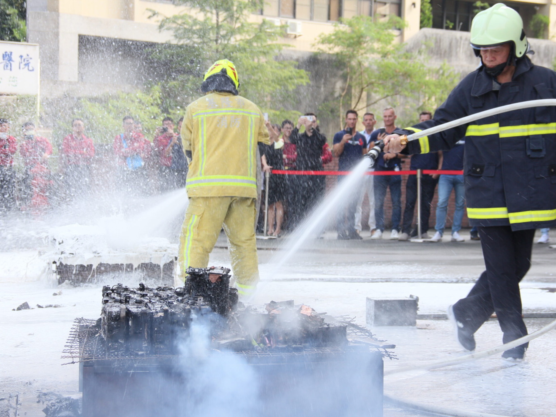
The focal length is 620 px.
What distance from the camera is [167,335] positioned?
8.40 feet

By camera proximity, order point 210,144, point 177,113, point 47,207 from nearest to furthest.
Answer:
1. point 210,144
2. point 47,207
3. point 177,113

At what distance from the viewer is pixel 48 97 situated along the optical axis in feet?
63.4

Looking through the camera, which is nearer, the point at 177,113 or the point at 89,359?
the point at 89,359

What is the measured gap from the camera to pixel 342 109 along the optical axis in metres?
23.8

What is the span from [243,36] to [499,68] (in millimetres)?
16709

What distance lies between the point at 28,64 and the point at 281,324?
42.7ft

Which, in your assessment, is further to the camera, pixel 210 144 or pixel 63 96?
pixel 63 96

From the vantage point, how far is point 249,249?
15.3 feet

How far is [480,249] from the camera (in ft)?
31.6

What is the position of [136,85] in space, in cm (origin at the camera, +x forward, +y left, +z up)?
(2191, 500, 435)

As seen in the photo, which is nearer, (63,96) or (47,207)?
(47,207)

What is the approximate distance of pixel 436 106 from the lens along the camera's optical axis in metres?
22.5

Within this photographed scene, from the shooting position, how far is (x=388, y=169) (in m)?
10.7

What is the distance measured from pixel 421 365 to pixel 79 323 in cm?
177

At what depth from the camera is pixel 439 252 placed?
9.19 metres

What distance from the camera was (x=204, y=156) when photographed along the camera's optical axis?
4.45 metres

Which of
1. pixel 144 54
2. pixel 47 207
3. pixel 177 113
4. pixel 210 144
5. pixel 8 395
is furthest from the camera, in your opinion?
pixel 144 54

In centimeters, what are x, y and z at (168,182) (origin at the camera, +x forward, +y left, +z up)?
(1024, 181, 42)

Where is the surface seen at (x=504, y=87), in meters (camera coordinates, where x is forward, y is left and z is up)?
(3.51, -1.27, 0.68)

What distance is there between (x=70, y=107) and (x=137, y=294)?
17397 millimetres

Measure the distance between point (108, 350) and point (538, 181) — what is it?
2.39 metres

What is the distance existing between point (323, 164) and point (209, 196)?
6.59 metres
